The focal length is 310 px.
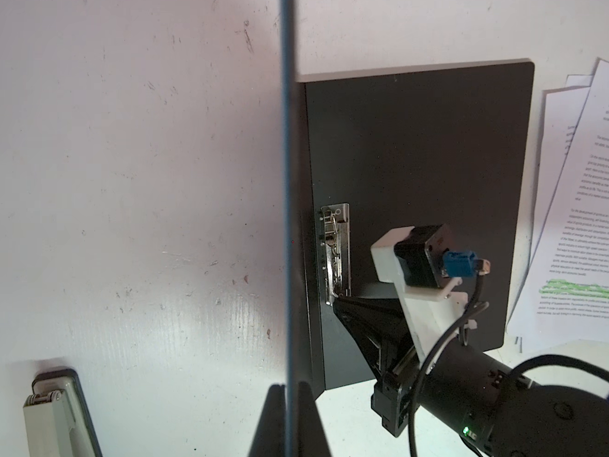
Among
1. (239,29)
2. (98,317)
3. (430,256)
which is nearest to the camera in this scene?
(430,256)

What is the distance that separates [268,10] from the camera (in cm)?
25.1

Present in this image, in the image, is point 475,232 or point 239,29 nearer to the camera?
point 239,29

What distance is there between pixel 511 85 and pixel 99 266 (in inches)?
16.64

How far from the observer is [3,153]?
0.22 m

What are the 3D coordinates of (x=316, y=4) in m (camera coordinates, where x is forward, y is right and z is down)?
(0.260, 0.008, -0.173)

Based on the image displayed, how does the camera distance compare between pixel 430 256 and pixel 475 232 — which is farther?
pixel 475 232

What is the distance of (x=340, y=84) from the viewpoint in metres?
0.28

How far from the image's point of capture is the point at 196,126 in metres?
0.26

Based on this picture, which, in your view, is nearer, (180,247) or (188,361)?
(180,247)

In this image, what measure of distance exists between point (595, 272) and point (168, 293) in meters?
0.51

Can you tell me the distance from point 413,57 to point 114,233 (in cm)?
30.5

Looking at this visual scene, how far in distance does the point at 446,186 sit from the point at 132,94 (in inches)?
11.96

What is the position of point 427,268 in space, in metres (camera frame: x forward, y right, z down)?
(0.206, 0.078, 0.024)

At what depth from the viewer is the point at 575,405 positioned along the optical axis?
0.473ft

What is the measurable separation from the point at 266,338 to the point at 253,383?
0.05 meters

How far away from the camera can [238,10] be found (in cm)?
24.5

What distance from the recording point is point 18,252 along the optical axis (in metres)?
0.24

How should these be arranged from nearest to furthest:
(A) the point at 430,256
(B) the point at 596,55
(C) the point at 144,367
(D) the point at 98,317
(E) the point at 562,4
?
(A) the point at 430,256, (D) the point at 98,317, (C) the point at 144,367, (E) the point at 562,4, (B) the point at 596,55

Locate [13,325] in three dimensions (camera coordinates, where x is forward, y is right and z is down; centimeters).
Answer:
(25.5, -25.9, 8.1)

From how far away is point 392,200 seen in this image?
0.32 metres

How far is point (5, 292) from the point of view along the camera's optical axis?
0.25m

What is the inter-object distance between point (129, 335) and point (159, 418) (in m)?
0.10
